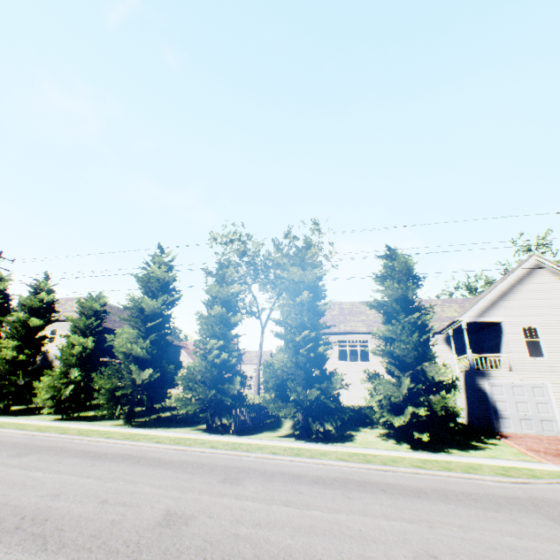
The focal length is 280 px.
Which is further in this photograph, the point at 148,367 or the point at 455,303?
the point at 455,303

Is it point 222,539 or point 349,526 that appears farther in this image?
point 349,526

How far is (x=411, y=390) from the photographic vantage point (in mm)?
13402

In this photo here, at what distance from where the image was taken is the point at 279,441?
13679mm

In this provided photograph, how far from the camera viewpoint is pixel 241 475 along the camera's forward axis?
8665 mm

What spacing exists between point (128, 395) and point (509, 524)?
19360mm

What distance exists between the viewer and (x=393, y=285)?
15307 mm

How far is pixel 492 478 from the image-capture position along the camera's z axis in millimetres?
9127

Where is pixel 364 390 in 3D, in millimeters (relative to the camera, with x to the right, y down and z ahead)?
(7119, 9432, 23952)

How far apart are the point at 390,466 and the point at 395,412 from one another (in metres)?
4.57

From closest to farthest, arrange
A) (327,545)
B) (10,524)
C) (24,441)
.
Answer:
(327,545), (10,524), (24,441)

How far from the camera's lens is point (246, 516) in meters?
5.95

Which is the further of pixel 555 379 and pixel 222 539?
pixel 555 379

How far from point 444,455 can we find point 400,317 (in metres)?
6.23

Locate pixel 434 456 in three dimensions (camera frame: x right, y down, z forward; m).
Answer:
(6.41, 7.36, 11.71)

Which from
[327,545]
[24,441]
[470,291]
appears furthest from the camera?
[470,291]

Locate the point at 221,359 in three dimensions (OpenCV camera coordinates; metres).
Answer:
(-3.44, 4.74, 16.70)

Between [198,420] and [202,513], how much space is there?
15.3 metres

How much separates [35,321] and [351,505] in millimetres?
25455

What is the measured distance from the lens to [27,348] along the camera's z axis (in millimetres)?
22214

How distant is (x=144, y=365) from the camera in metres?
19.0

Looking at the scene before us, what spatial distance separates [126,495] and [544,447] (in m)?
18.5

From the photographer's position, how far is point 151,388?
17880 millimetres
